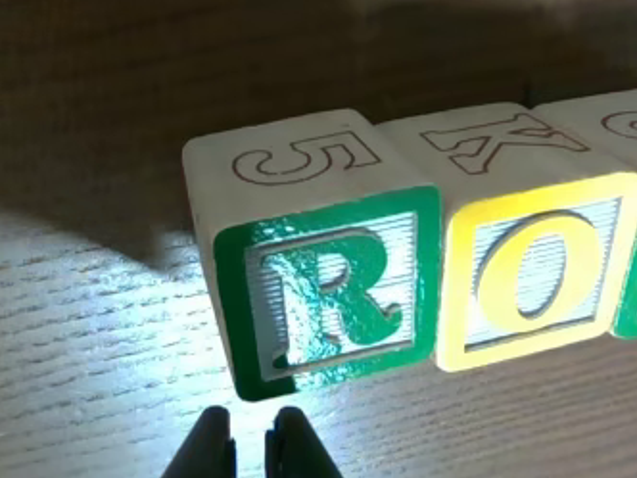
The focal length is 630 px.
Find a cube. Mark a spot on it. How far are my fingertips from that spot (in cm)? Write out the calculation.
Where the fingertips would meet: pixel (240, 442), depth ≈ 9.5 cm
Cube: pixel (315, 208), depth ≈ 7.6 cm
Ahead = object depth - fingertip depth = 7.6 - 9.5 = -1.9 cm
Right of the fingertips ≈ 0.9 cm
Down from the fingertips ≈ -3.5 cm
Distance = sqrt(ahead^2 + right^2 + down^2) = sqrt((-1.9)^2 + 0.9^2 + (-3.5)^2) = 4.1 cm
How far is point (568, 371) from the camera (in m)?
0.148
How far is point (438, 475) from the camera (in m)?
0.156
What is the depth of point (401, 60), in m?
0.101
